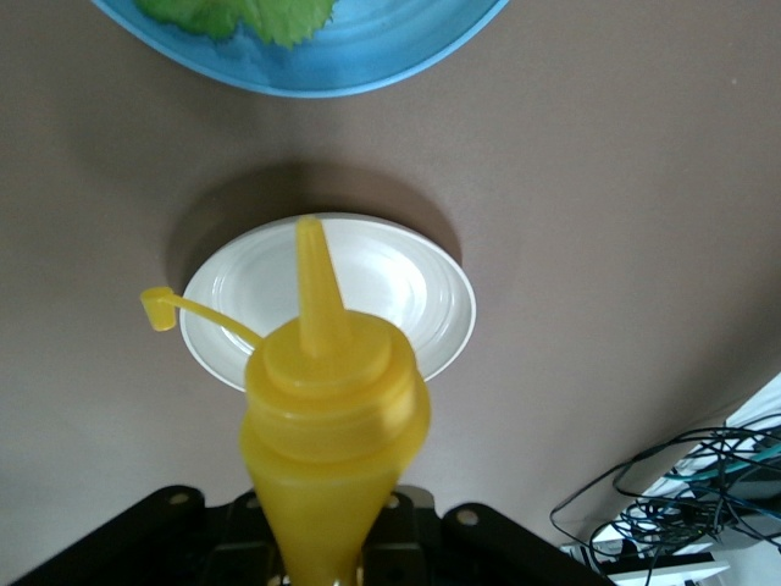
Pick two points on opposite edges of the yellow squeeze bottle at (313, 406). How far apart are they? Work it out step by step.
Physical size ≈ 3.9 cm
Opposite edges: (241, 432), (417, 370)
Size in the image = √((417 − 241)² + (432 − 370)²) = 187 px
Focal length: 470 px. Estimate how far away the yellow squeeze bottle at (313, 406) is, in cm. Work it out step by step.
Distance = focal length × physical size / size in the image = 470 × 3.9 / 187 = 9.8 cm
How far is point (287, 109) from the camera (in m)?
0.24
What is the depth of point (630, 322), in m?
0.40
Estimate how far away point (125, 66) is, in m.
0.21
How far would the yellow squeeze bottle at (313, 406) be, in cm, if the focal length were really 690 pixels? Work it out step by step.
Distance = focal length × physical size / size in the image = 690 × 3.9 / 187 = 14.4 cm
